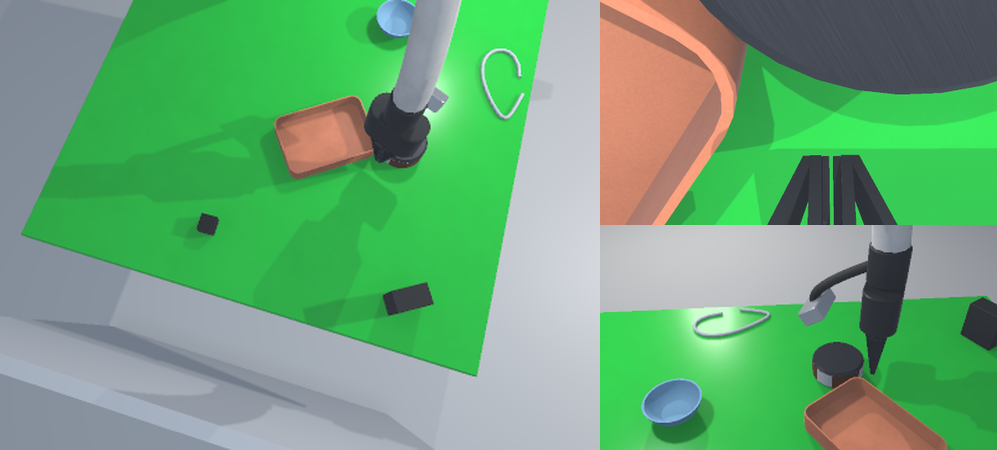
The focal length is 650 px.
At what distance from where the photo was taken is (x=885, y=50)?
105 mm

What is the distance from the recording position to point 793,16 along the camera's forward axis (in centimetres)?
10.2

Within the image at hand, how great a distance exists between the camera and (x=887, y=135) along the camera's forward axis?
6.31 inches

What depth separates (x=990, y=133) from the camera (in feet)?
0.52

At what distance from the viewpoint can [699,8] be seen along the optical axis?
4.67 inches

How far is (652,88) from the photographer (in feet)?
0.49

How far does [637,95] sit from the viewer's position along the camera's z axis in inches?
5.99
